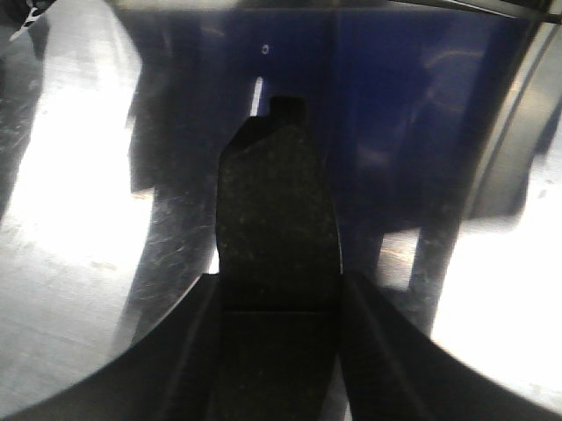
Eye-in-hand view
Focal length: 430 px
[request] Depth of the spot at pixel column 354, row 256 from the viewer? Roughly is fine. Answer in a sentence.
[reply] The depth of the spot at pixel column 354, row 256 is 28 centimeters.
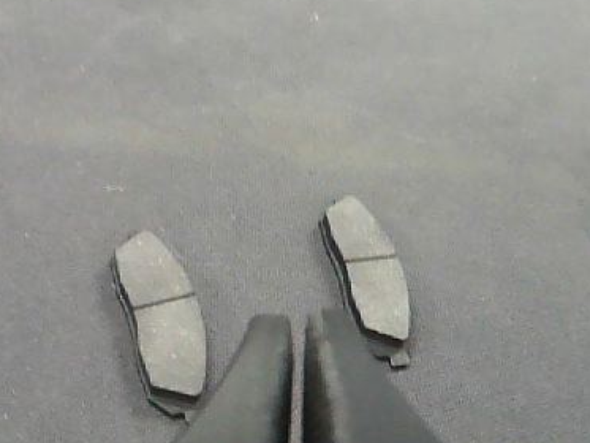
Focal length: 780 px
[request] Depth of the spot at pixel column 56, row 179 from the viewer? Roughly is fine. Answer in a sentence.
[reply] The depth of the spot at pixel column 56, row 179 is 46 centimeters.
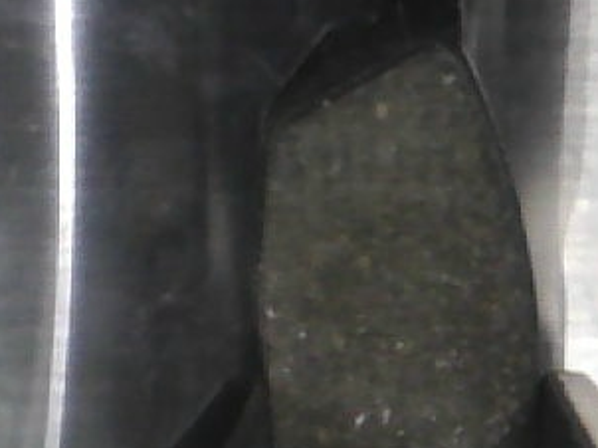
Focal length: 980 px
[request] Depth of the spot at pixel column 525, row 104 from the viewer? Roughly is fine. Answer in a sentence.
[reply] The depth of the spot at pixel column 525, row 104 is 12 centimeters.
